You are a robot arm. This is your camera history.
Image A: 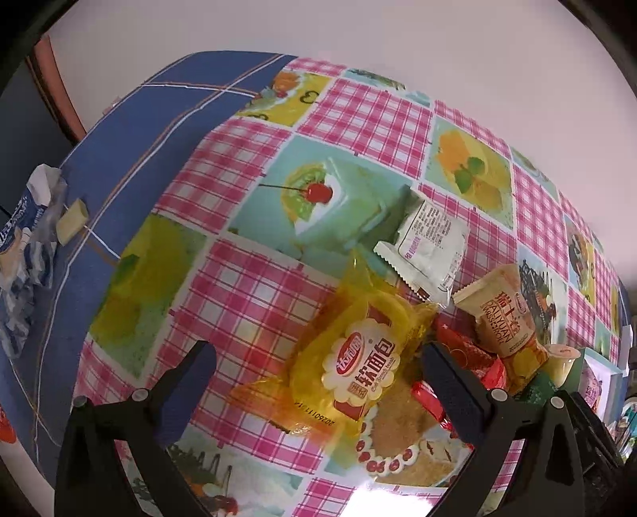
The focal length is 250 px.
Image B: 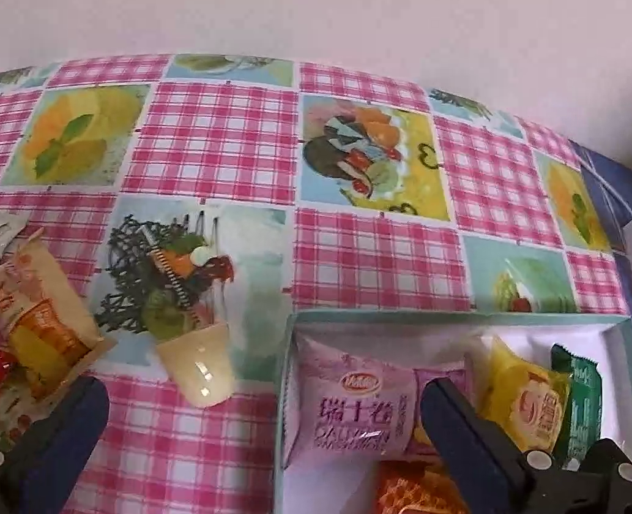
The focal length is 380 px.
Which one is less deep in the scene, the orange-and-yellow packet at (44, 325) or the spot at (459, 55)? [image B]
the orange-and-yellow packet at (44, 325)
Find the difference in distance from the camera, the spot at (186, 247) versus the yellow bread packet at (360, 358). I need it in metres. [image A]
0.05 m
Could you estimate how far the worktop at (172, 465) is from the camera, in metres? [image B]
0.16 m
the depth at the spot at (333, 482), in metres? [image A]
0.11 m
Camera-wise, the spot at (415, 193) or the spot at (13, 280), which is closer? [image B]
the spot at (13, 280)
